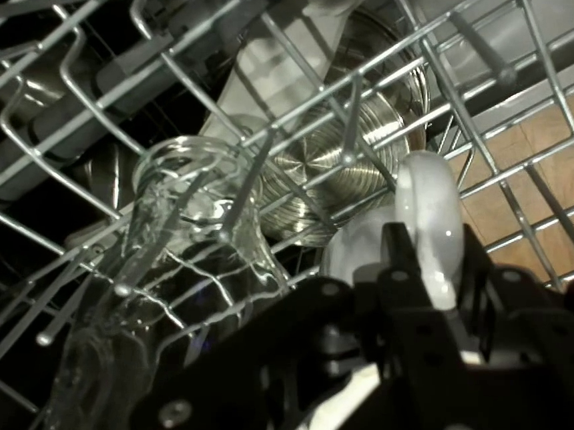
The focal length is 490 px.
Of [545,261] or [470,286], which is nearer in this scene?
[470,286]

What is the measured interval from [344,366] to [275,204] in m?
0.15

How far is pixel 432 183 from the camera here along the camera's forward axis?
0.16 meters

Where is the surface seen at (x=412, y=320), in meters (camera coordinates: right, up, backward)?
(0.026, -0.022, -0.100)

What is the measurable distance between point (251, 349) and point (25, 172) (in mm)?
185

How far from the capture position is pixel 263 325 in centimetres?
10.9

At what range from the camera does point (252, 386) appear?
0.300ft

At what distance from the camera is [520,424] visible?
7.9 centimetres

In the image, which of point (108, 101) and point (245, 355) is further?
point (108, 101)

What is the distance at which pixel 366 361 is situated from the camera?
0.403 ft

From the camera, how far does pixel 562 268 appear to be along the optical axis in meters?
0.94

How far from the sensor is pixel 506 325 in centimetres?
11.0

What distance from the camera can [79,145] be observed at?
0.24 metres

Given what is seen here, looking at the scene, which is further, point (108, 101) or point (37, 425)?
point (37, 425)

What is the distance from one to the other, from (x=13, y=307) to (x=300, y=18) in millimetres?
217

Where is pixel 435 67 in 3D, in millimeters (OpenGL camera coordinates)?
(63, 63, -201)

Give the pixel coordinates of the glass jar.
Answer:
(205,202)

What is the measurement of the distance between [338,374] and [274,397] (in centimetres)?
2.8
